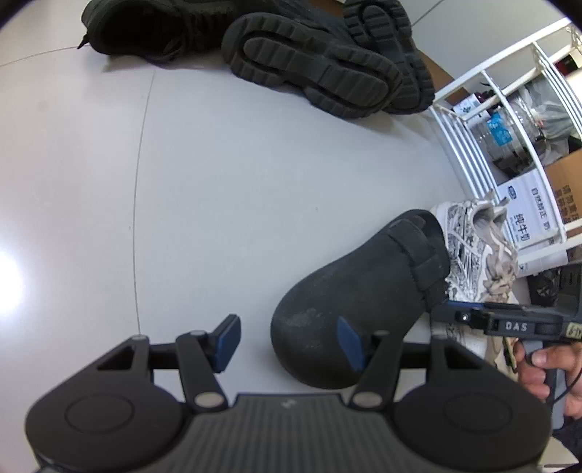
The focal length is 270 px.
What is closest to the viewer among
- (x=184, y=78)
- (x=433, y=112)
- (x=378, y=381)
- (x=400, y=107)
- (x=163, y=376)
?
(x=378, y=381)

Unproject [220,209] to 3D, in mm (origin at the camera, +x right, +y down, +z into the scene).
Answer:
(-66, -48, 255)

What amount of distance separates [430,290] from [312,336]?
124 mm

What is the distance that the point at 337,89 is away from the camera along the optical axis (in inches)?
12.49

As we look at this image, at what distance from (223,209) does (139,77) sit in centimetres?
21.6

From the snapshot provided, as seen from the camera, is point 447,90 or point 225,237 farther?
point 447,90

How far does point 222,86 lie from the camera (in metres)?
0.29

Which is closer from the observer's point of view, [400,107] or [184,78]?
[184,78]

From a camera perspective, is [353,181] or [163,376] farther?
[353,181]

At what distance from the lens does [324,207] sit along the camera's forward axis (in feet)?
1.03

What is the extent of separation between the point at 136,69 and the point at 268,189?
245 mm

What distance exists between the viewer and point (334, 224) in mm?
314

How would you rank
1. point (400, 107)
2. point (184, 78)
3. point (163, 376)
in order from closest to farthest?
point (163, 376)
point (184, 78)
point (400, 107)

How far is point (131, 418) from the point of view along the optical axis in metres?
0.05

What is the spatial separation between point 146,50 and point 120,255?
0.891 ft

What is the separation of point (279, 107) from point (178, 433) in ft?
1.21

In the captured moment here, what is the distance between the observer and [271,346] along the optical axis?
0.806ft

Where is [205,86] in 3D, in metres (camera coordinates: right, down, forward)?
(-0.104, -0.217, 0.279)

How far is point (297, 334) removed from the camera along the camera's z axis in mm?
208

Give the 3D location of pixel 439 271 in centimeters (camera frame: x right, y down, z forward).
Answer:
(14.5, 1.3, 22.6)

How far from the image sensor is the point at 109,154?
21.2cm

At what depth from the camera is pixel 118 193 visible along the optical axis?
0.690 feet

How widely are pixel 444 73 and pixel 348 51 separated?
1.981 ft
